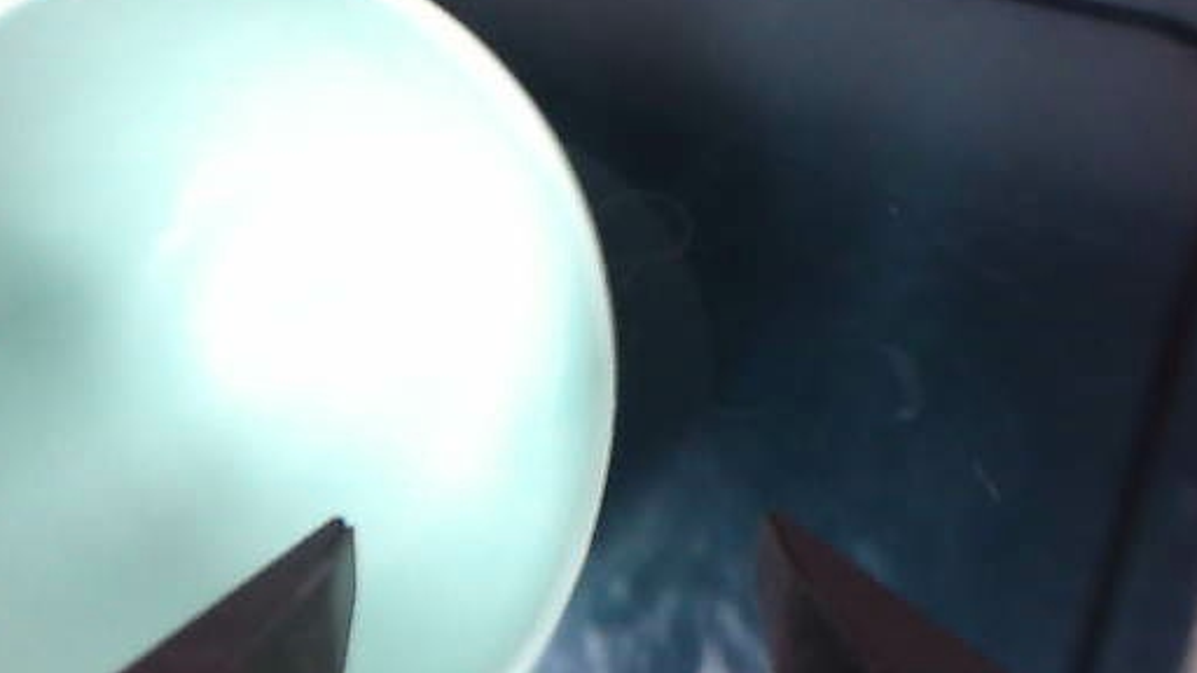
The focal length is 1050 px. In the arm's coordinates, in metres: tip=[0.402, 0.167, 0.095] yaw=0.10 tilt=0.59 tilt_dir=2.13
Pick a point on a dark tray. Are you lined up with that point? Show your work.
Dark tray: at (931, 171)
Spot straight below the gripper: (562, 550)
Gap right in the picture ≈ 0.047 m
Gap up in the picture ≈ 0.058 m
Picture right, in the arm's axes = (cos(yaw), sin(yaw)) = (cos(0.10), sin(0.10)) = (0.995, 0.100)
Picture up, in the arm's axes = (-sin(yaw), cos(yaw)) = (-0.100, 0.995)
Move = gap right × picture right + gap up × picture up = 0.047 × (0.995, 0.100) + 0.058 × (-0.100, 0.995) = (0.041, 0.062) m
New position = tip + move = (0.402, 0.167) + (0.041, 0.062) = (0.443, 0.229) m
Length of the move = √(0.041² + 0.062²) = 0.074 m
Lined up (within 0.02 m)? 0.074 ≥ 0.02, so no
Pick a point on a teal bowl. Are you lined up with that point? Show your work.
Teal bowl: at (197, 255)
Spot straight below the gripper: (562, 550)
Gap right in the picture ≈ -0.082 m
Gap up in the picture ≈ 0.046 m
Picture right, in the arm's axes = (cos(yaw), sin(yaw)) = (cos(0.10), sin(0.10)) = (0.995, 0.100)
Picture up, in the arm's axes = (-sin(yaw), cos(yaw)) = (-0.100, 0.995)
Move = gap right × picture right + gap up × picture up = -0.082 × (0.995, 0.100) + 0.046 × (-0.100, 0.995) = (-0.086, 0.038) m
New position = tip + move = (0.402, 0.167) + (-0.086, 0.038) = (0.316, 0.205) m
Length of the move = √((-0.086)² + 0.038²) = 0.094 m
Lined up (within 0.02 m)? 0.094 ≥ 0.02, so no
